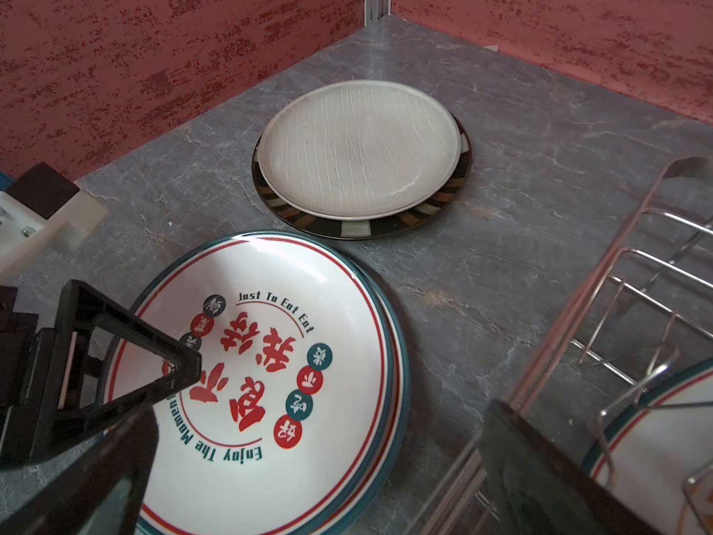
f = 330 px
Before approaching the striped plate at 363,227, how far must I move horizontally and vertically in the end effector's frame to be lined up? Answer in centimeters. The gripper should go 4.6 centimeters right and 3.8 centimeters down.
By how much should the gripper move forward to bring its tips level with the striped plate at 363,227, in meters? Around 0.200 meters to go.
